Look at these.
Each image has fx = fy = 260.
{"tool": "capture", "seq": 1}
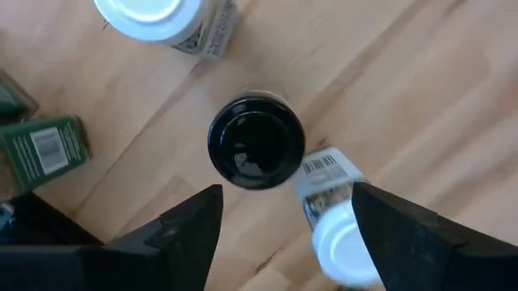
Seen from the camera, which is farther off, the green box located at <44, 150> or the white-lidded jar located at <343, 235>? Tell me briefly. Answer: Farther: the green box
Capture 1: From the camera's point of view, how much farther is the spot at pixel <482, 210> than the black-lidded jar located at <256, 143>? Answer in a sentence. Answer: It's 12.7 centimetres deeper.
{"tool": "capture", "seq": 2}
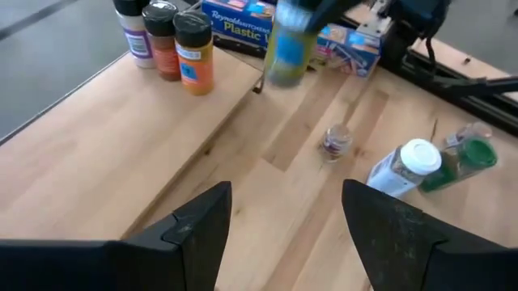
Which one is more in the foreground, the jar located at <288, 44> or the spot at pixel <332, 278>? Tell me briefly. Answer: The jar located at <288, 44>.
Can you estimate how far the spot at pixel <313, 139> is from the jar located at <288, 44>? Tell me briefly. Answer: Just about 22.6 centimetres.
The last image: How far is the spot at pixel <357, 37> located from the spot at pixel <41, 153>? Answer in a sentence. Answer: They're about 52.9 centimetres apart.
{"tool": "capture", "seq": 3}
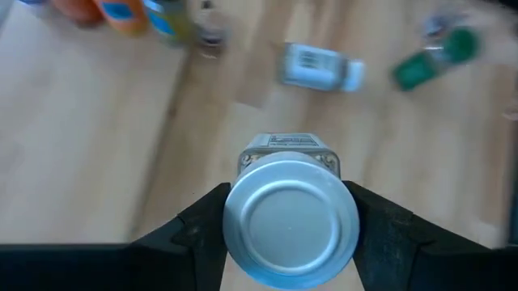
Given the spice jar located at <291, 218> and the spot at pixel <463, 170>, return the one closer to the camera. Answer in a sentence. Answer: That's the spice jar located at <291, 218>.
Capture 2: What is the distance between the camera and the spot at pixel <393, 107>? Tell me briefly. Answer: Approximately 49.5 centimetres.
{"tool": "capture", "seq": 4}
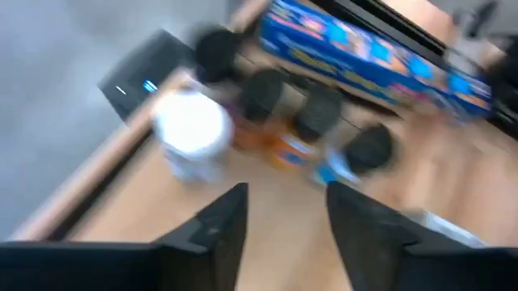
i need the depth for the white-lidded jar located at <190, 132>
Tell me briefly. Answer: Looks like 17.7 centimetres.
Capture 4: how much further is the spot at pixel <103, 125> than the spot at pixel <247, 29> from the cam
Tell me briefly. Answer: Something like 69.5 centimetres.
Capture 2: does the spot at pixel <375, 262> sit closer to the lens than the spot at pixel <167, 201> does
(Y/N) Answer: Y
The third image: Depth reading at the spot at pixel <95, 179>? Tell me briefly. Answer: Looks like 28.0 centimetres.
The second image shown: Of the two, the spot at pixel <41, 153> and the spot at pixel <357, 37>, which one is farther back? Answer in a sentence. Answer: It would be the spot at pixel <357, 37>.
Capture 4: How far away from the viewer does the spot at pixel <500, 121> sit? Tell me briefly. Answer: Close to 44.4 centimetres.
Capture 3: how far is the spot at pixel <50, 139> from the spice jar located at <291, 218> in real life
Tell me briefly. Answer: Looks like 30.9 centimetres.
